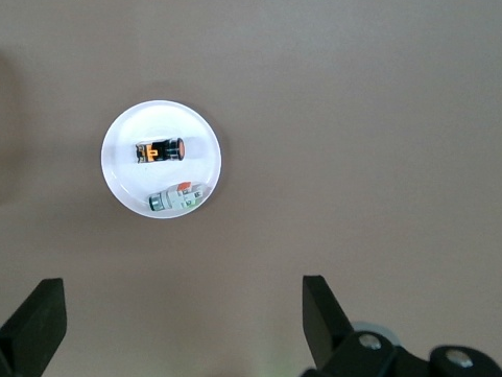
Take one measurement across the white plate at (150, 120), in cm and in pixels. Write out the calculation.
True span ≈ 18.3 cm
Edges: (120, 200), (202, 118)
Span in pixels = √((202 - 120)² + (200 - 118)²) = 116 px
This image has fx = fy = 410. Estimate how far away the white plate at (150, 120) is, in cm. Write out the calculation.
Depth = focal length · true span / span in pixels = 410 · 18.3 / 116 = 64.7 cm
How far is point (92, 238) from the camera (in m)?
0.659
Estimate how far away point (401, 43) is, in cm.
59.2
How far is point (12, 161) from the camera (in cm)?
64.7
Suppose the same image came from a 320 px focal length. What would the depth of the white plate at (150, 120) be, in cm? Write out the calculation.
Depth = focal length · true span / span in pixels = 320 · 18.3 / 116 = 50.5 cm
